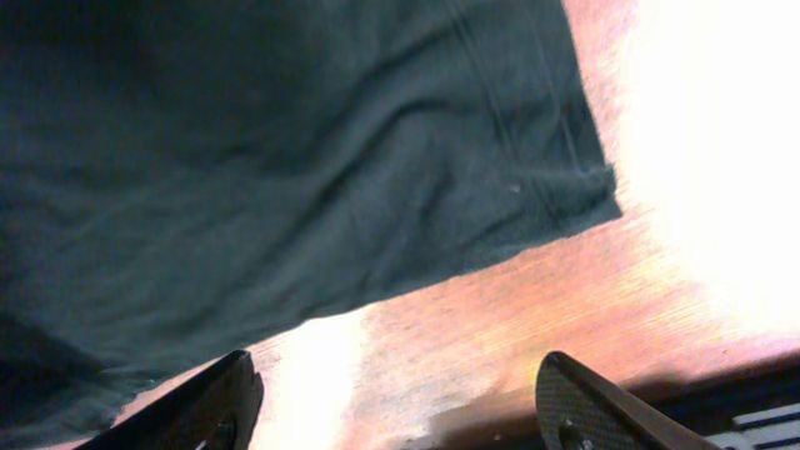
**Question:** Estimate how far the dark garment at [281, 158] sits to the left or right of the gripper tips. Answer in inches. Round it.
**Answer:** 2 left

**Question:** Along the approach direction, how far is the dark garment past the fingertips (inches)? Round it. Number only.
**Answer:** 5

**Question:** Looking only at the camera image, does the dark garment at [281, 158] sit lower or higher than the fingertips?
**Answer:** higher

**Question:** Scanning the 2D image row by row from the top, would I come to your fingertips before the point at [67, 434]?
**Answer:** yes

